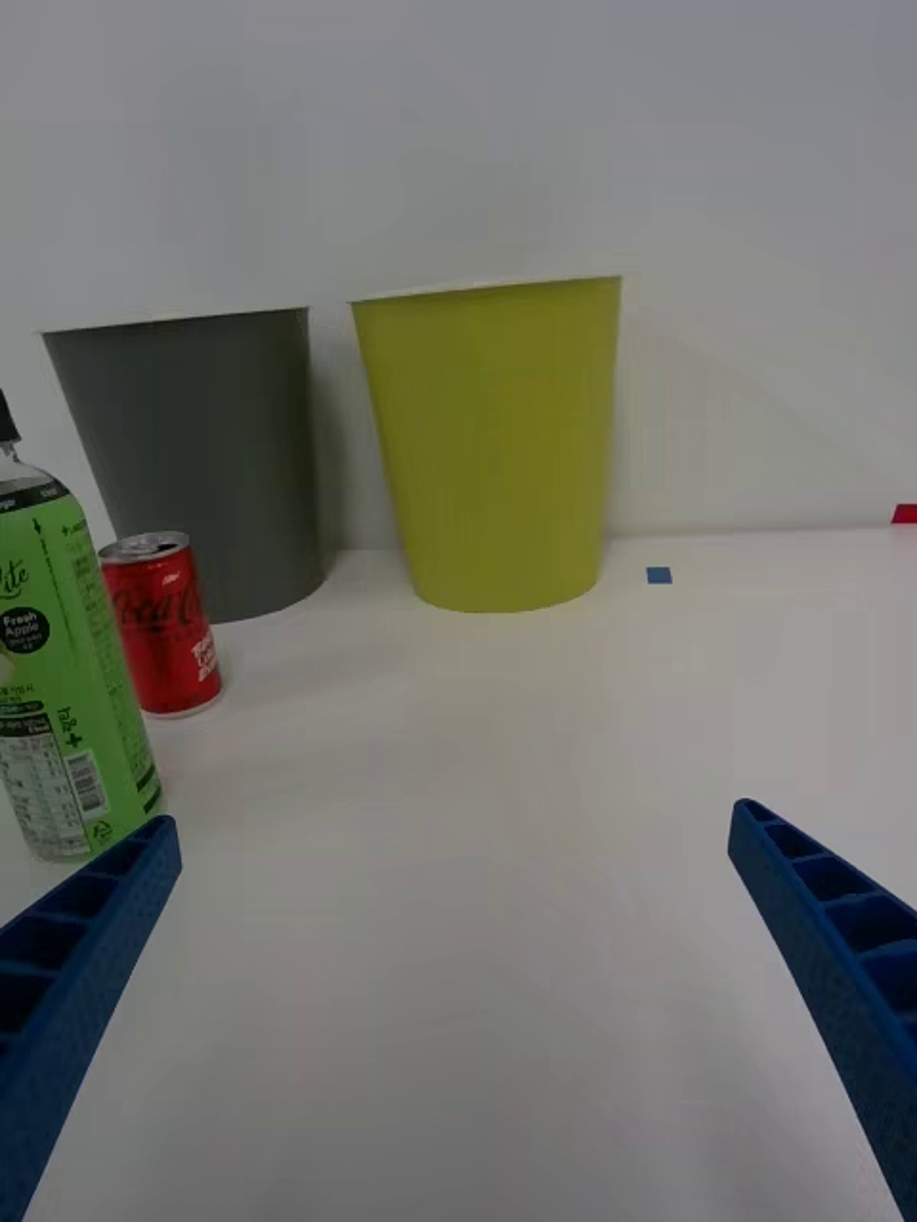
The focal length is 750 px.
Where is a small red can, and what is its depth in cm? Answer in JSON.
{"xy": [161, 627], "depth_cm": 43.2}
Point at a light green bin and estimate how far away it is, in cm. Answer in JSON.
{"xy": [497, 443], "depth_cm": 50.7}
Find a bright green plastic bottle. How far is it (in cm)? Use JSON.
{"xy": [56, 669], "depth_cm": 30.7}
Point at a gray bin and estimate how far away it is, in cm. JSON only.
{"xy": [201, 459], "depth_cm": 53.9}
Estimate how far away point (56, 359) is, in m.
0.524
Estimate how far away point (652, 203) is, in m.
0.590
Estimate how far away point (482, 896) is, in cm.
30.3
